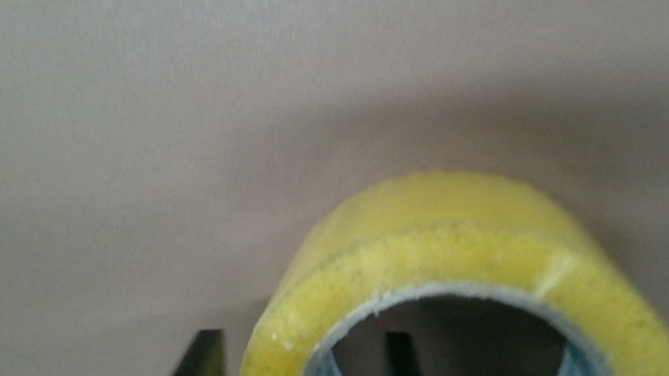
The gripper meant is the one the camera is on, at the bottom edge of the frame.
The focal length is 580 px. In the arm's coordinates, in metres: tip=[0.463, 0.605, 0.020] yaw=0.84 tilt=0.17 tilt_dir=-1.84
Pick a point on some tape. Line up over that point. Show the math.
Tape: pixel (460, 220)
Where the gripper would land: (306, 364)
Offset right in the picture: about 0.040 m
Offset up in the picture: about 0.051 m
Picture right, in the arm's axes = (cos(yaw), sin(yaw)) = (cos(0.84), sin(0.84)) = (0.667, 0.745)
Picture up, in the arm's axes = (-sin(yaw), cos(yaw)) = (-0.745, 0.667)
Move = offset right * picture right + offset up * picture up = 0.040 * (0.667, 0.745) + 0.051 * (-0.745, 0.667) = (-0.011, 0.064) m
Target = tip + move = (0.463, 0.605) + (-0.011, 0.064) = (0.452, 0.669) m
Distance to move = sqrt((-0.011)^2 + 0.064^2) = 0.065 m
Lined up before moving (within 0.02 m)? 0.065 >= 0.02, so no
